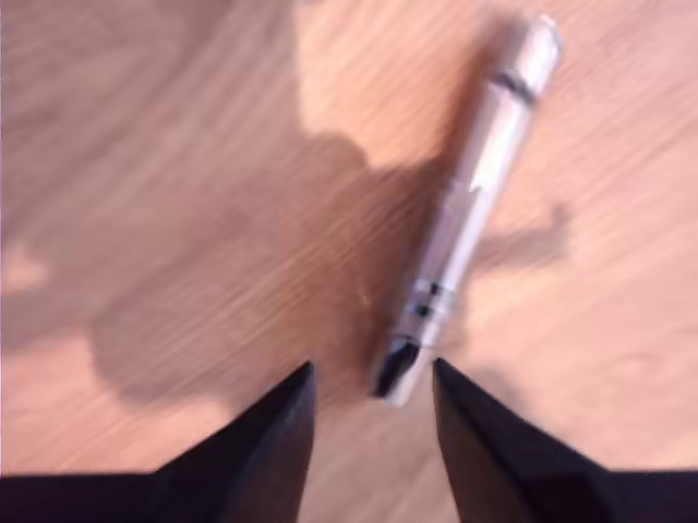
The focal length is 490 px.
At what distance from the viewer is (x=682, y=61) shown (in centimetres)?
14.5

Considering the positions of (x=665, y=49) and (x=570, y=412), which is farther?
(x=570, y=412)

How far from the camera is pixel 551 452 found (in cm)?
8.4

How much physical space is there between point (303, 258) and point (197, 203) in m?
0.03

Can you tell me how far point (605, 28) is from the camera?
0.458ft

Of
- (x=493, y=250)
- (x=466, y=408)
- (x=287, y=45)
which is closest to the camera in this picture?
(x=466, y=408)

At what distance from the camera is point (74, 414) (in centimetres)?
14.9

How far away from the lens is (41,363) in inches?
5.65

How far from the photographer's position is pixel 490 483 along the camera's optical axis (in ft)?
0.29

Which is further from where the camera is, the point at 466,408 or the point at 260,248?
the point at 260,248

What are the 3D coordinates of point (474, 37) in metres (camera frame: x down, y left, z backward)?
(-0.064, -0.031, -0.135)

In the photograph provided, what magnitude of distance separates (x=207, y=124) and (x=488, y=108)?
7.6cm

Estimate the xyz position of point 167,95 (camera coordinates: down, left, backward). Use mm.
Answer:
(-46, 50, -129)

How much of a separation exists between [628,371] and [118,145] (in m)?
0.17

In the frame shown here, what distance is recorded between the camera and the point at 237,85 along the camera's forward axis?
131mm

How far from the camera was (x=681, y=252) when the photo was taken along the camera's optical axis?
0.16m

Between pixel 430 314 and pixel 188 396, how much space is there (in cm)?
7.8

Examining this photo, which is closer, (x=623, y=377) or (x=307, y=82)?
(x=307, y=82)

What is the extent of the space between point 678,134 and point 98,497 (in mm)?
172

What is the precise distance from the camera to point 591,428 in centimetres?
17.6

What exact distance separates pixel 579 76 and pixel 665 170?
4.2 centimetres

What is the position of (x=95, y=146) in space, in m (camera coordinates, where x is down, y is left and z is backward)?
(-0.033, 0.070, -0.130)

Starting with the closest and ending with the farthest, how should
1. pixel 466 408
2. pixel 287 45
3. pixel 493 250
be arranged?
pixel 466 408 → pixel 287 45 → pixel 493 250
